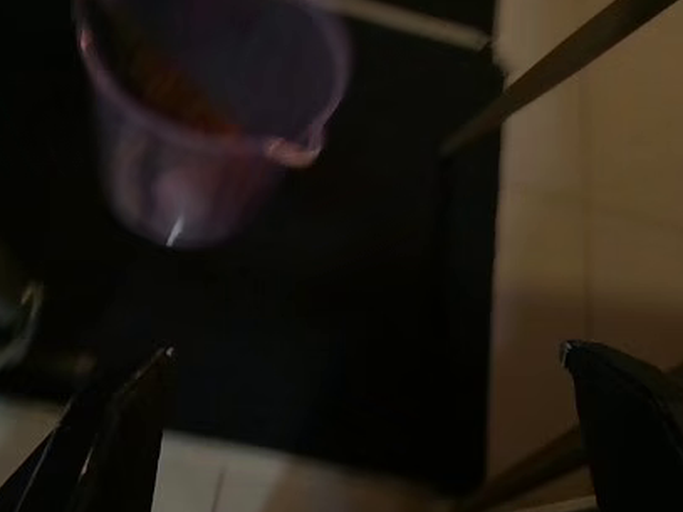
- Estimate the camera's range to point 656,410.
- Approx. 0.09 m.
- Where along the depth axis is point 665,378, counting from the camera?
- Approx. 0.10 m.
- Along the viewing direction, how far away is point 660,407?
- Approx. 0.09 m.
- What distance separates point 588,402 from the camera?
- Approx. 0.11 m.
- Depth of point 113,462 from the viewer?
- Approx. 0.08 m.
